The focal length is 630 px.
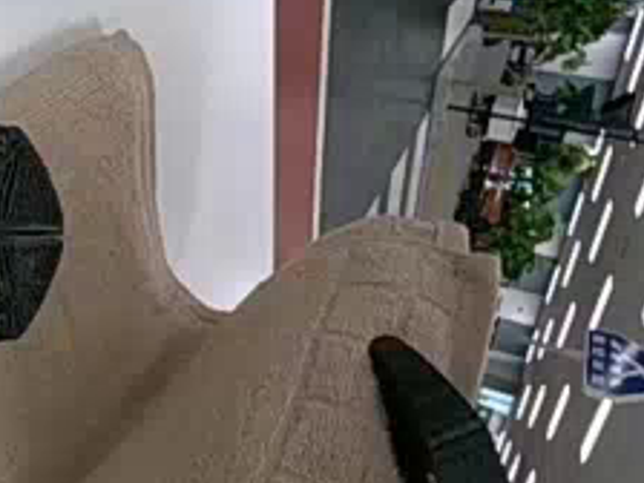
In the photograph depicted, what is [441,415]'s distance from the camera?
0.232 meters

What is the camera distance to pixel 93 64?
0.900ft

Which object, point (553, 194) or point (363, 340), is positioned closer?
point (363, 340)

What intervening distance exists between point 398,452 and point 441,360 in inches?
1.71

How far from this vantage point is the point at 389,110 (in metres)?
4.861

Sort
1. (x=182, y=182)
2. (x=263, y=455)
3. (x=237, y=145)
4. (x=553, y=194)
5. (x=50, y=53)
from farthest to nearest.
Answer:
(x=553, y=194), (x=237, y=145), (x=182, y=182), (x=50, y=53), (x=263, y=455)

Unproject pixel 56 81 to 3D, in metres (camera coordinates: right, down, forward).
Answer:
(-0.116, -0.070, 0.262)

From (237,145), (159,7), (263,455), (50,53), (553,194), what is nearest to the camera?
(263,455)

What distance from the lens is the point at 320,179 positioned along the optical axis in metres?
3.632

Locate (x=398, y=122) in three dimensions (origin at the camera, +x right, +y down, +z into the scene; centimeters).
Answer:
(62.4, -99.7, 524.9)

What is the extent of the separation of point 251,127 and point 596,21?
9.084 meters

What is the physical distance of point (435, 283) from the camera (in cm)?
27.5

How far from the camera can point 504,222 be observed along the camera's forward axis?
10.775 metres

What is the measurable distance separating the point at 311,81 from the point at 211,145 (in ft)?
9.227

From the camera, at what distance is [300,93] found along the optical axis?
303.6 centimetres

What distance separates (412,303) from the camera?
0.266m

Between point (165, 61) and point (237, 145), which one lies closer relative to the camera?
point (165, 61)

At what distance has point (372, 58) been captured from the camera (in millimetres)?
4049

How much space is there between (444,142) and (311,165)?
452.2 centimetres

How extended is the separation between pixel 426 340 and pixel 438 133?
23.045 feet

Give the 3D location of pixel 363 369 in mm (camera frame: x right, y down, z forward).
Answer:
(16, 50, 248)

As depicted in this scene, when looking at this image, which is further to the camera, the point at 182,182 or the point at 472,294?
the point at 182,182

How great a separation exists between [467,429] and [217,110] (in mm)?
272
